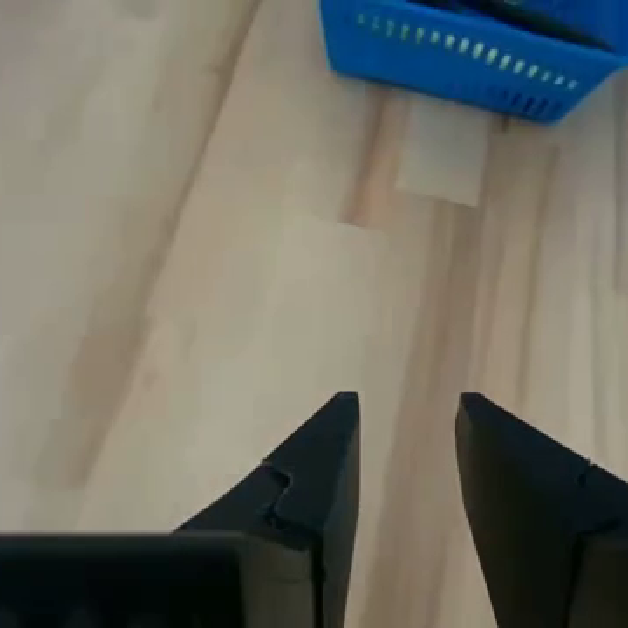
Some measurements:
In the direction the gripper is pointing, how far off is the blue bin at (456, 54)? 19.9 centimetres
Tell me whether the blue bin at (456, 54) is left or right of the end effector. right
